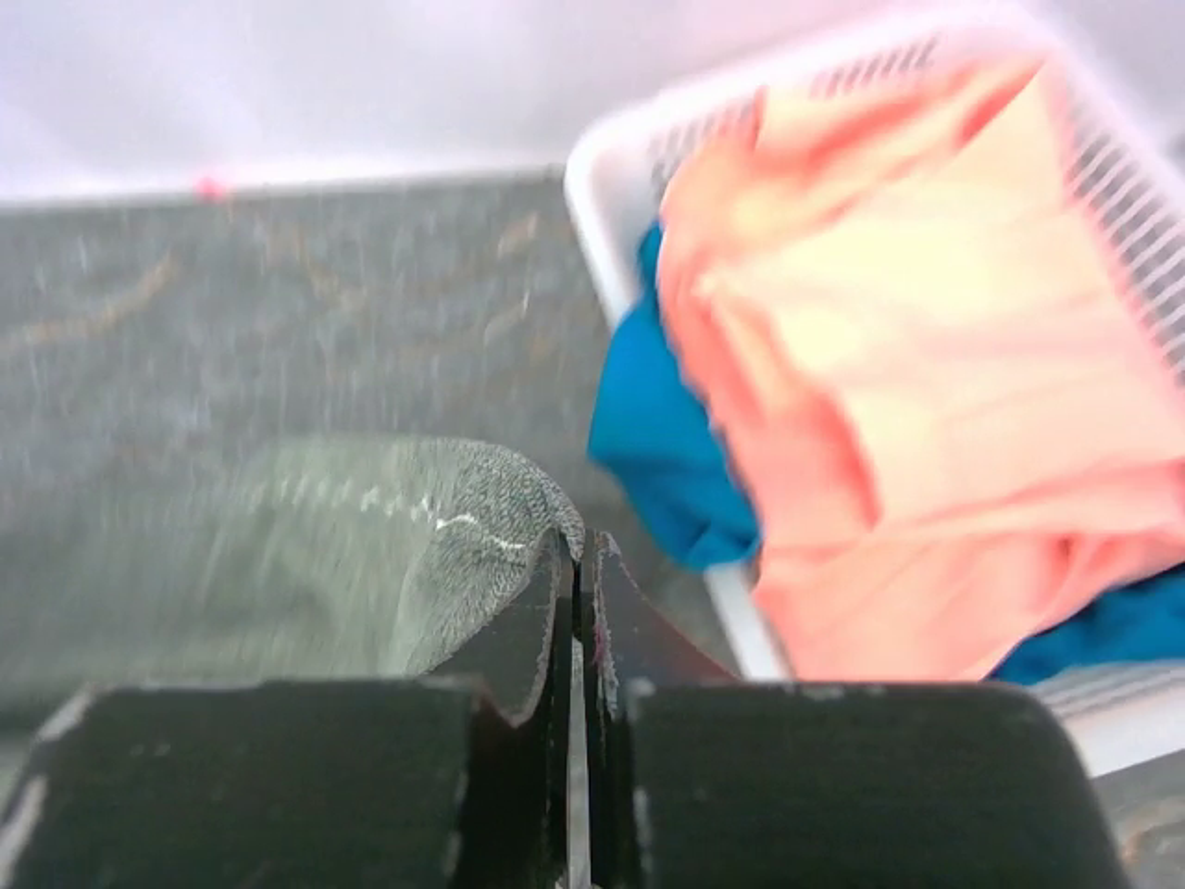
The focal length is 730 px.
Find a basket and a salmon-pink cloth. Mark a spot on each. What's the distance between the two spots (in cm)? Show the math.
Basket: pixel (1117, 712), depth ≈ 25.5 cm
Salmon-pink cloth: pixel (945, 402), depth ≈ 28.9 cm
Difference in the image plane ≈ 12.1 cm
Depth difference = 28.9 - 25.5 = 3.4 cm
Distance = √(difference in the image plane² + depth difference²) = √(12.1² + 3.4²) = 12.6 cm
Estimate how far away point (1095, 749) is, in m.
0.25
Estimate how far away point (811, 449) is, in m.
0.31
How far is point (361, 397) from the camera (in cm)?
46.6
